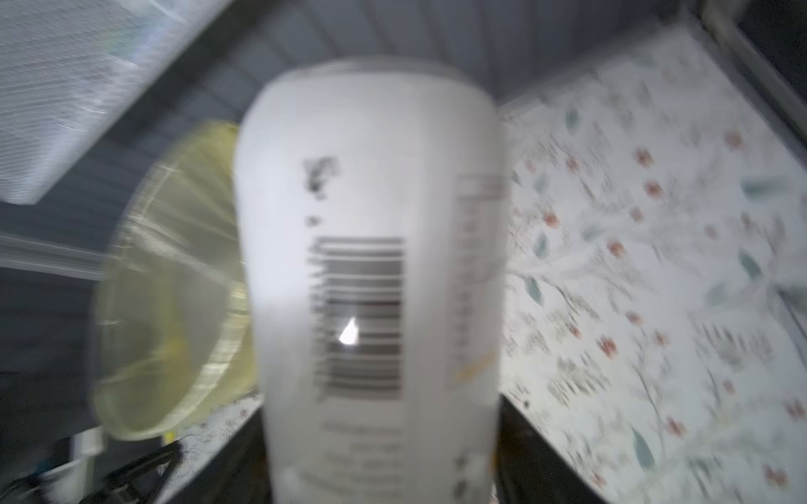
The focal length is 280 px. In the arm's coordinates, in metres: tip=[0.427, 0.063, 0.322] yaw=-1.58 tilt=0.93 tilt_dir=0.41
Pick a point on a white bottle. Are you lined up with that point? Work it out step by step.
White bottle: at (370, 261)
Going straight down, the gripper lands at: (511, 374)
Error right in the picture ≈ 0.022 m, ignoring height (the point only appears left of the landing spot because of the viewpoint)
Error up in the picture ≈ 0.031 m
Picture right, in the arm's axes = (cos(yaw), sin(yaw)) = (cos(-1.58), sin(-1.58)) = (-0.009, -1.000)
Picture up, in the arm's axes = (-sin(yaw), cos(yaw)) = (1.000, -0.009)
Move = error right × picture right + error up × picture up = 0.022 × (-0.009, -1.000) + 0.031 × (1.000, -0.009) = (0.031, -0.022) m
New position = tip + move = (0.427, 0.063) + (0.031, -0.022) = (0.458, 0.041) m
Distance to move = √(0.031² + (-0.022)²) = 0.038 m
Lined up (within 0.02 m)? 0.038 ≥ 0.02, so no
